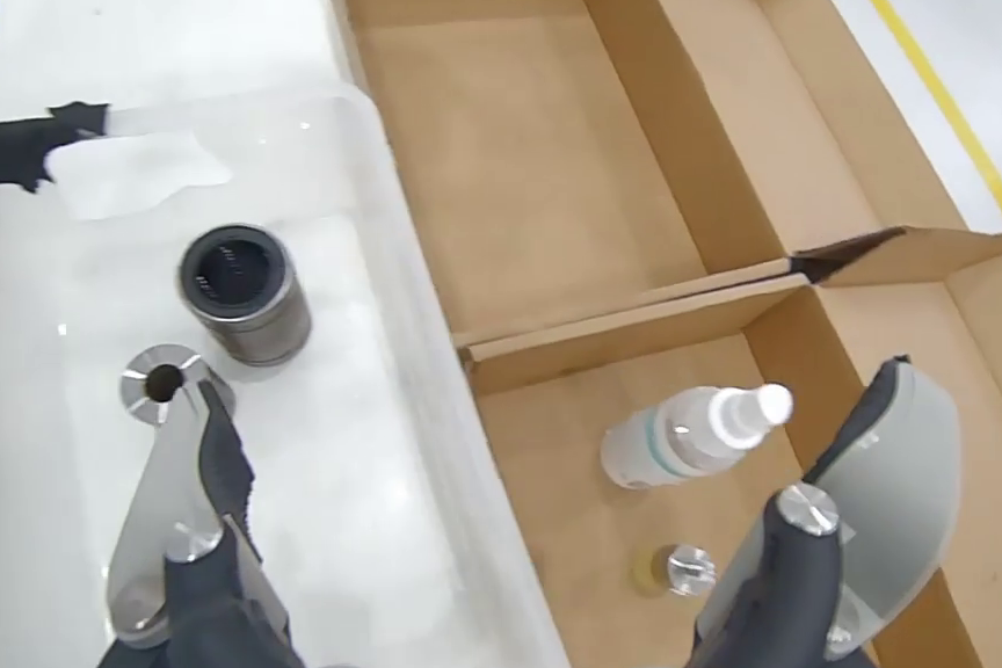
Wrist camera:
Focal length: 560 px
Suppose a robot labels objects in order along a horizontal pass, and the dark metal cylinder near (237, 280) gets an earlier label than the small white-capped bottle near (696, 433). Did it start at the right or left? Left.
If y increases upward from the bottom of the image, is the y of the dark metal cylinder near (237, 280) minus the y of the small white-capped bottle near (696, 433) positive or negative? Positive.
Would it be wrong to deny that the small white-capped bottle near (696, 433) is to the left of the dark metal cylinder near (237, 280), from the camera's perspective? No.
